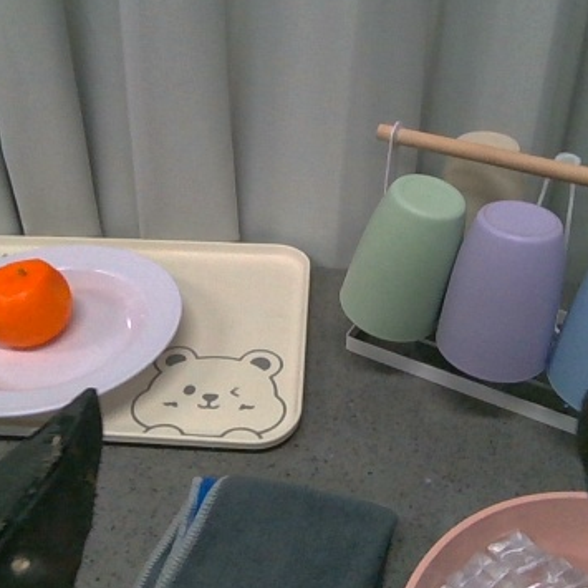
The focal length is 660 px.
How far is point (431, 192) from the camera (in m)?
0.452
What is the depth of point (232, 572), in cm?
36.4
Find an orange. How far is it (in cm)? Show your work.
Position in the image: (24, 303)
Endpoints: (10, 264), (37, 344)
Size in pixels = √((37 − 10)² + (344 − 264)²) = 84 px
Actual size ≈ 7.0 cm
Depth = focal length × actual size / size in pixels = 660 × 7.0 / 84 = 55.0 cm
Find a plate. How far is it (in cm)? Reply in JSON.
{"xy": [126, 298], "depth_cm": 59.4}
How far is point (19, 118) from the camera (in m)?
0.608
